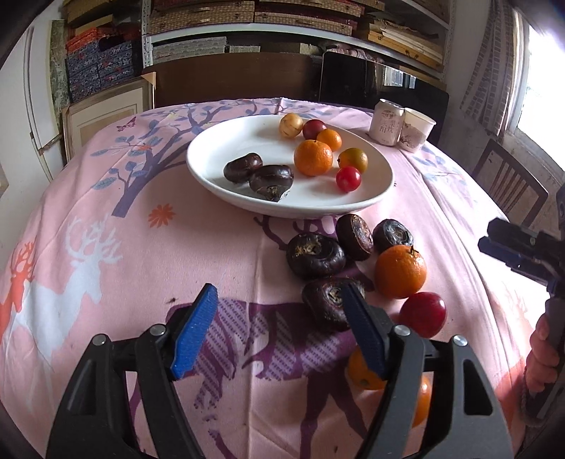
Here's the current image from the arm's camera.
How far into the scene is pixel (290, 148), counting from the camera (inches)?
Its depth is about 12.0 inches.
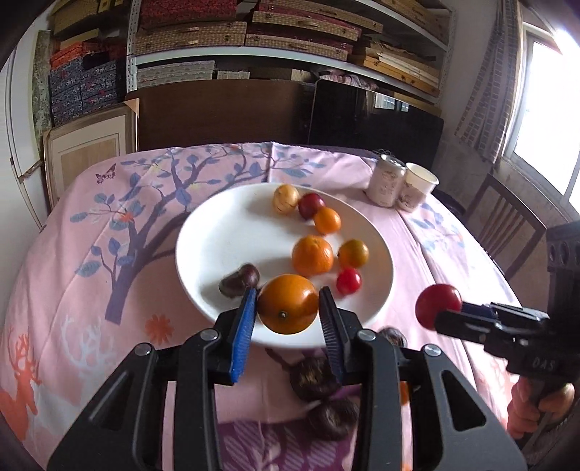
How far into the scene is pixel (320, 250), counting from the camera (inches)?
Its depth is about 9.1 inches.
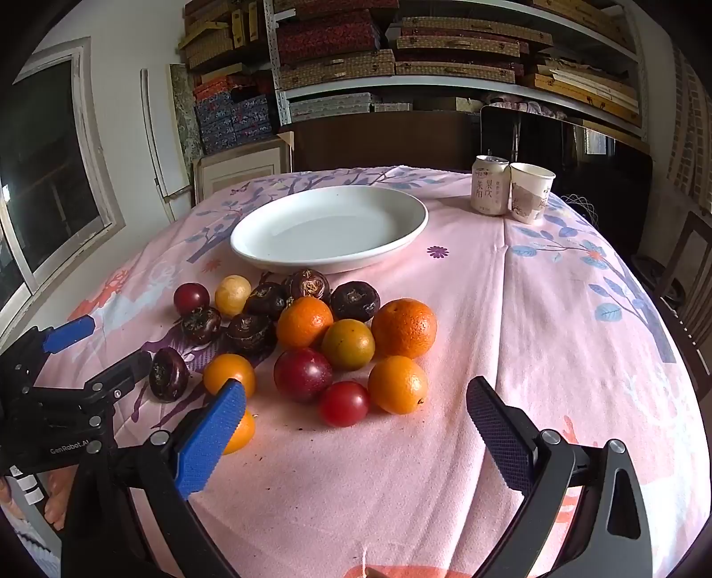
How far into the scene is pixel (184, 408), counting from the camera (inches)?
Its depth is about 6.9 inches.
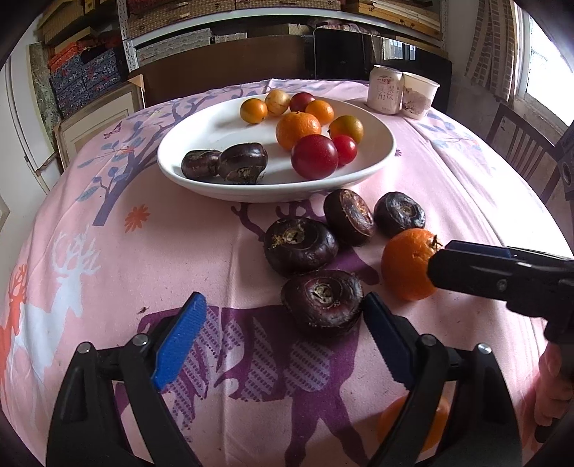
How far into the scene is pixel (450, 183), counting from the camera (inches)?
Its depth is about 7.7 inches.
